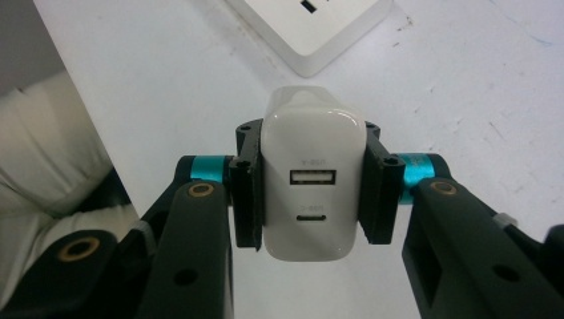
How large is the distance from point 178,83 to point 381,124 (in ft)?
0.51

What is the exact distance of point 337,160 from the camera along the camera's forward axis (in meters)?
0.09

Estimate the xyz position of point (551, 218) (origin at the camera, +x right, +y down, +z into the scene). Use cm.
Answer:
(16.6, 3.7, 17.7)

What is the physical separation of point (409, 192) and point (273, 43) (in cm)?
16.5

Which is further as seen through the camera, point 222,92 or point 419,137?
point 222,92

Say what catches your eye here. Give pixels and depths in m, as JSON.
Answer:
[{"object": "white USB charger", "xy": [309, 180], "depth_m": 0.094}]

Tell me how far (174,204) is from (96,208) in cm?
47.0

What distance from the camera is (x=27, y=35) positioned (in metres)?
1.04

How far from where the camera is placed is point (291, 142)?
9.0 centimetres

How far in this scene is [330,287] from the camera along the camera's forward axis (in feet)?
0.60

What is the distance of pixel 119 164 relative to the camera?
218 millimetres

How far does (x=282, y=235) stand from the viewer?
0.10m

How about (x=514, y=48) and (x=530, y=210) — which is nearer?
(x=530, y=210)

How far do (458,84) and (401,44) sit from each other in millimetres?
49

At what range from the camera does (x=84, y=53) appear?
0.24 m

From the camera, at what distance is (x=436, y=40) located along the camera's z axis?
209mm

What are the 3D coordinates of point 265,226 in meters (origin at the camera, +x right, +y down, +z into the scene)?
(-0.006, 0.023, 0.099)

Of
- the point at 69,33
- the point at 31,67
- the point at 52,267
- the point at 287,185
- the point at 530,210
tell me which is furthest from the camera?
the point at 31,67
